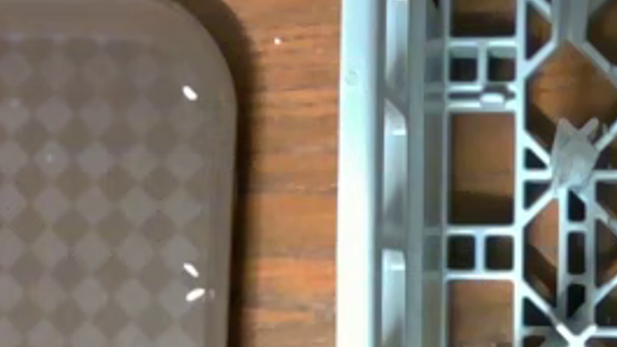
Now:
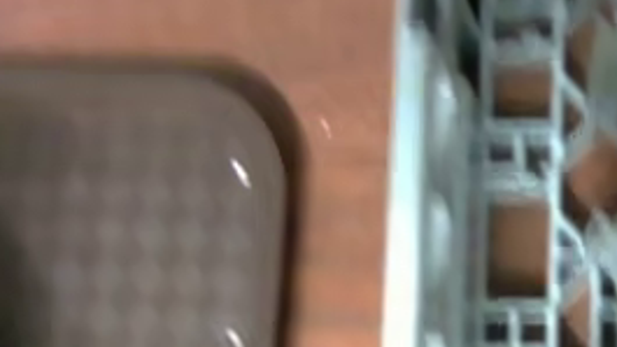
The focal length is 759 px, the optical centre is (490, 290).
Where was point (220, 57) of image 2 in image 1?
out of view
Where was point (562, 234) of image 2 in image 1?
[528, 153]
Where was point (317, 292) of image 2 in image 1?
[274, 218]
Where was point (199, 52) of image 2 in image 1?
out of view
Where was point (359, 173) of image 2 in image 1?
[313, 92]
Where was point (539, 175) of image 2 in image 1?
[503, 91]
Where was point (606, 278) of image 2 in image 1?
[574, 197]
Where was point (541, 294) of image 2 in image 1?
[507, 216]
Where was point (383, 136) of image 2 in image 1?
[339, 52]
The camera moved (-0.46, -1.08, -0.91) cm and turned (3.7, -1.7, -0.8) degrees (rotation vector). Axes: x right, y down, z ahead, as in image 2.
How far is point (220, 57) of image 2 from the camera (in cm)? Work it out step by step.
Same point in image 1: out of view, so can't triangulate
Depth by eye ≈ 31.2 cm
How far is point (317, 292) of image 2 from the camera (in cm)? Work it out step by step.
Same point in image 1: (274, 218)
Lens distortion: small
Without the rotation = (274, 218) rotated by (-3.7, 1.7, 0.8) degrees = (300, 265)
Parallax in y = 265 − 292 = -27 px
Pixels from centre = 265 − 290 = -25 px
Depth = (focal length × move down − pixels from centre × move ahead) / parallax = (759 × (-1.08) − (-25) × (-0.91)) / (-27) = (-819.72 − 22.75) / (-27) = -842.47 / (-27) = 31.2 cm
